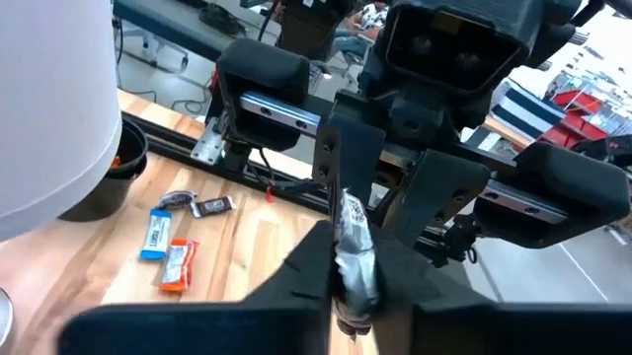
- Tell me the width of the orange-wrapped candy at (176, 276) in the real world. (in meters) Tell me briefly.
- Around 0.037 m across.
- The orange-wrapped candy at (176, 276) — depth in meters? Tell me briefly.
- Looks like 0.444 m.
